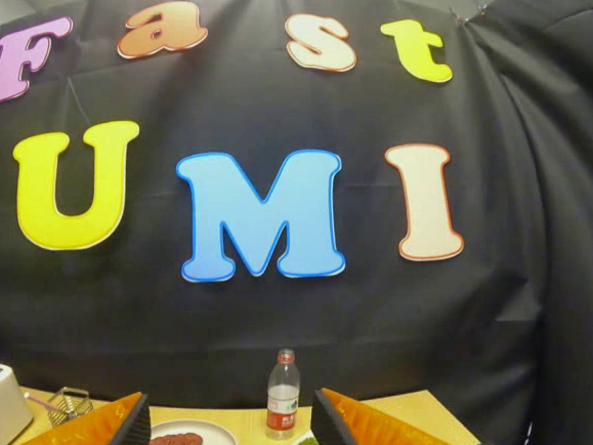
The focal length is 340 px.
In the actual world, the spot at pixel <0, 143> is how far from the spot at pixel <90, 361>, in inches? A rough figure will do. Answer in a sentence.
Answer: The distance is about 25 in.
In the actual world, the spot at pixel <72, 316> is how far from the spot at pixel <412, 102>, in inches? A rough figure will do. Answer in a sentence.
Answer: The distance is about 38 in.
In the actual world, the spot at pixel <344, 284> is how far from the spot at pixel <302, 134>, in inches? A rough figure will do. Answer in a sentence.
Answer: The distance is about 14 in.
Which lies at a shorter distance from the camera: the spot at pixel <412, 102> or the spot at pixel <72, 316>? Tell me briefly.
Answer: The spot at pixel <72, 316>, by the look of it.
